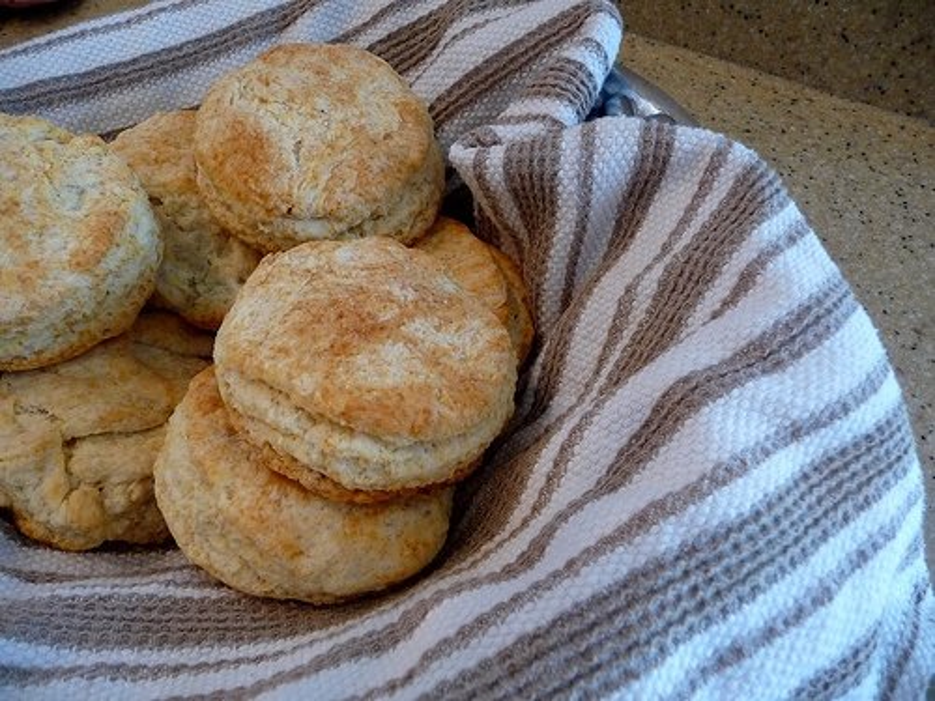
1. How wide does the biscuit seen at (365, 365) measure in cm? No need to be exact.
~7 centimetres
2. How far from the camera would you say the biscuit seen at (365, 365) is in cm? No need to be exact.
~35 centimetres
